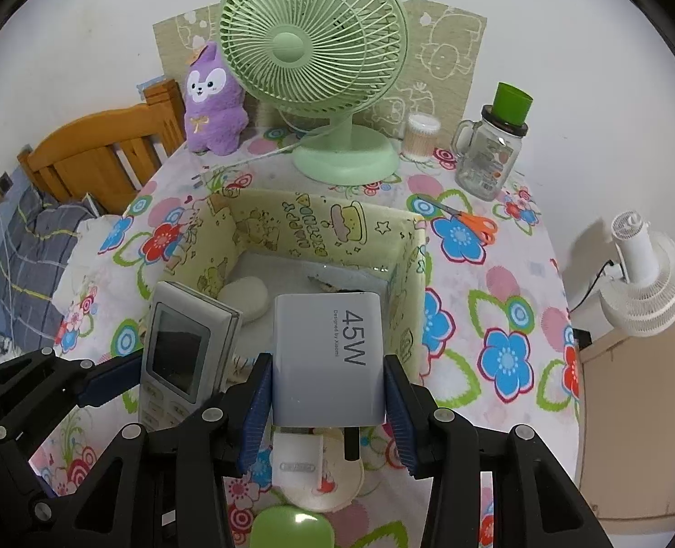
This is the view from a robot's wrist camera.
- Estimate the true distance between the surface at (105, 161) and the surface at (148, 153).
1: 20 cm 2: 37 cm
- 1: 20 cm
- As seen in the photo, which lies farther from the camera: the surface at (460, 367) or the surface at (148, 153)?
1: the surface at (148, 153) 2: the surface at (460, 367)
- 1: the surface at (148, 153)
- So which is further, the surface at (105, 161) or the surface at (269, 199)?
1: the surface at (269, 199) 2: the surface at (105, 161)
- 2: the surface at (105, 161)
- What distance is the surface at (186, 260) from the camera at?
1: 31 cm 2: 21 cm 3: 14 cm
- 2: 21 cm
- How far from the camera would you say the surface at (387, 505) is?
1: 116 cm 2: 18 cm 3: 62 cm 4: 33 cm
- 2: 18 cm
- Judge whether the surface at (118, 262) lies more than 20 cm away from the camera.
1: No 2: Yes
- 2: Yes
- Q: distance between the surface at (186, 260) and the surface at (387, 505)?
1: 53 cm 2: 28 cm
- 2: 28 cm
